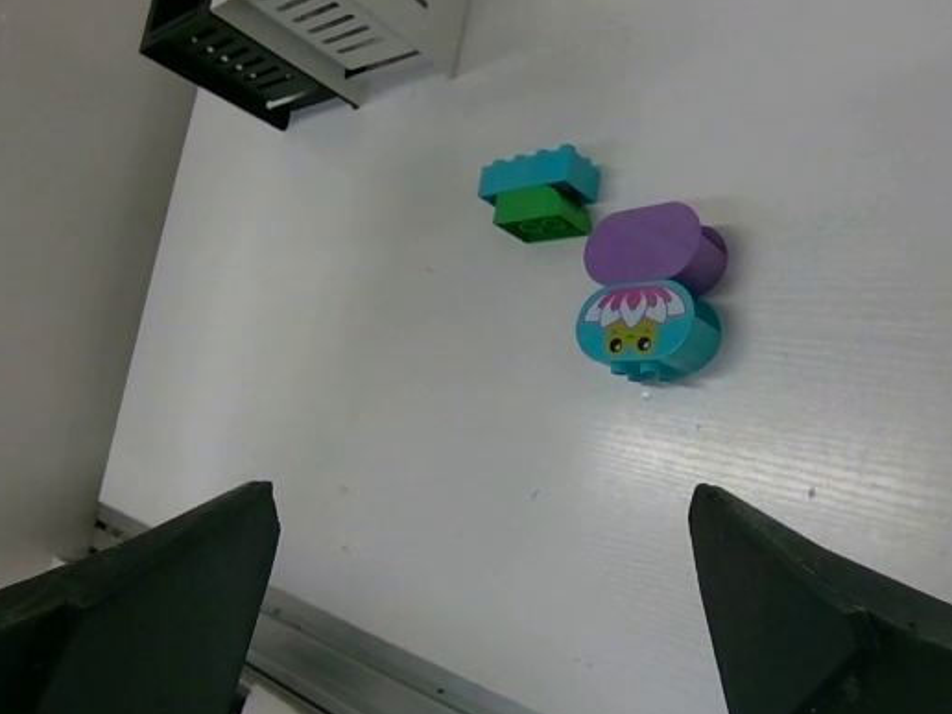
Please state how far the purple lego located at column 659, row 242 has to travel left/right, up/down and forward/back, in directions relative to the camera, to get to the teal-on-green lego located at column 559, row 168. Give it in millimetres. A rough figure will do. 43 millimetres to the left / 51 millimetres up / 48 millimetres forward
Is the purple lego located at column 659, row 242 too wide to go between the gripper's fingers at their full opening of 71 millimetres? Reply YES or NO. NO
